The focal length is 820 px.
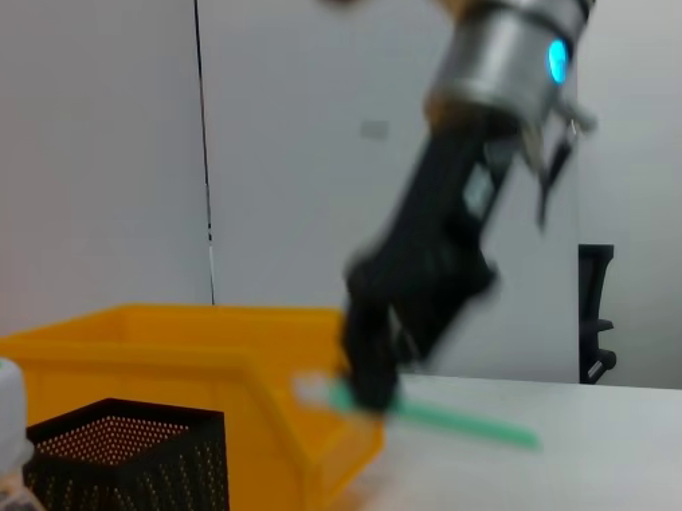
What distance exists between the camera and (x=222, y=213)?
0.92 meters

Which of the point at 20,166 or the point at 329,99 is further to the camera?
the point at 329,99

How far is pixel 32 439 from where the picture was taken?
35.7 centimetres

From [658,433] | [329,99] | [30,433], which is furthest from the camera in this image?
[329,99]

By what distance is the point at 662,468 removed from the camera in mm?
570

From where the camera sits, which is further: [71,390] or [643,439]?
[643,439]

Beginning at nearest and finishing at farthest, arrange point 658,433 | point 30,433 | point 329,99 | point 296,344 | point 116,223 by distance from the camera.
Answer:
point 30,433
point 296,344
point 658,433
point 116,223
point 329,99

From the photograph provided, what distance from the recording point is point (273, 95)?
0.88m

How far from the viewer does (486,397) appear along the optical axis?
2.473 ft

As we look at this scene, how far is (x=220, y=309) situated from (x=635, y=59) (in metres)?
2.16

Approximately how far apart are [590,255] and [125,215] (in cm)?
125.9

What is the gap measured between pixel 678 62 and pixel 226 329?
218.6 cm

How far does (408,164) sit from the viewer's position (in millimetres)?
851

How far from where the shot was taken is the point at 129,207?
783mm

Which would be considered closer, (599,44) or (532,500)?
(532,500)

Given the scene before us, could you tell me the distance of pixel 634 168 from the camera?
248.2 centimetres

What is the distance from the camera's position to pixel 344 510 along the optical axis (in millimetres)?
518

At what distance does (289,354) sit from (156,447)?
0.842ft

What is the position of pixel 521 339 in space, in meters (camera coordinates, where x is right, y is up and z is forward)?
(0.185, -0.087, 0.842)

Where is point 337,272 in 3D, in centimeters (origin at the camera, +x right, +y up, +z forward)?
(-0.4, -1.9, 88.9)

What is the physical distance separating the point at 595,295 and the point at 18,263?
4.589 ft

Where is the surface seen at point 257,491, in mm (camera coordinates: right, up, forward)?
(-47, -133, 458)

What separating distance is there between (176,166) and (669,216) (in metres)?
1.98
